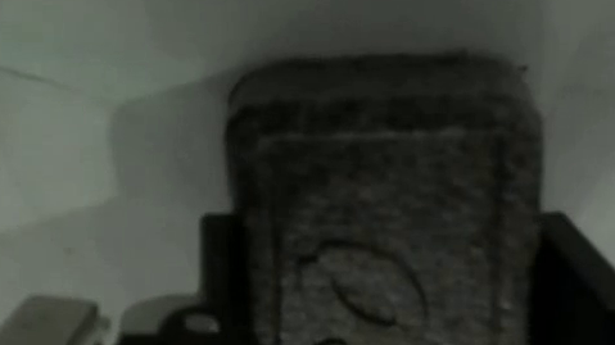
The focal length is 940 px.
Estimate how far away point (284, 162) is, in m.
0.146
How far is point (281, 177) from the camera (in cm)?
14.6
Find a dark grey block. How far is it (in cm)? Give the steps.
Location: (384, 145)
Opposite edges: (249, 266), (529, 266)
Size in pixels = 529 - 249 = 280 px
Real size ~ 4.3 cm
Depth = focal length * real size / size in pixels = 940 * 4.3 / 280 = 14.4 cm
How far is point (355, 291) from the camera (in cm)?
14.9
